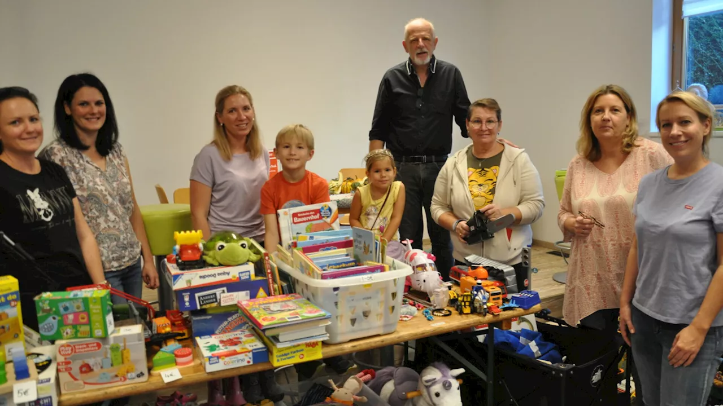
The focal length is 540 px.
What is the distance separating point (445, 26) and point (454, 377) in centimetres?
490

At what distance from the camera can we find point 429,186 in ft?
10.3

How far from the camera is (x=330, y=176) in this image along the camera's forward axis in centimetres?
579

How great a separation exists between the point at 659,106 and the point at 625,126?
1.04ft

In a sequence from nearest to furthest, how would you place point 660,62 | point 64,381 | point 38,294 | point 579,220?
1. point 64,381
2. point 38,294
3. point 579,220
4. point 660,62

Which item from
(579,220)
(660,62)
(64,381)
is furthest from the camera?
(660,62)

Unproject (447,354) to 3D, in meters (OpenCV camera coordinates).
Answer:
(0.39, 0.69, 2.45)

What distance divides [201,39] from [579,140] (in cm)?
389

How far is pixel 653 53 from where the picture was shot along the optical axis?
4820mm

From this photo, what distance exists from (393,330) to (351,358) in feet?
4.48

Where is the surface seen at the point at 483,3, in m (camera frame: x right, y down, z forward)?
(1.45, -2.39, 6.45)

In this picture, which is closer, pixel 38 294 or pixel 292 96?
pixel 38 294

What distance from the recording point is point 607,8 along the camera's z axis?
5109mm

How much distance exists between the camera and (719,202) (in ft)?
5.51

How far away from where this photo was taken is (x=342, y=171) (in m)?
5.31

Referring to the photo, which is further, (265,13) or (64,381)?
(265,13)

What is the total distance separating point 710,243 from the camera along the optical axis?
171 cm

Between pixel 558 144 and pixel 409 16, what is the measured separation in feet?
7.13

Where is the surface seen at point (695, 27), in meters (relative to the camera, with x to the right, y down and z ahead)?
(2.96, -1.56, 4.79)

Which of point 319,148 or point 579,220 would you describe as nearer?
point 579,220

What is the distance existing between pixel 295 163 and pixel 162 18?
3224mm

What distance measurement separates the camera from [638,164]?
2115 mm

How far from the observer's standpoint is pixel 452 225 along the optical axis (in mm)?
2525
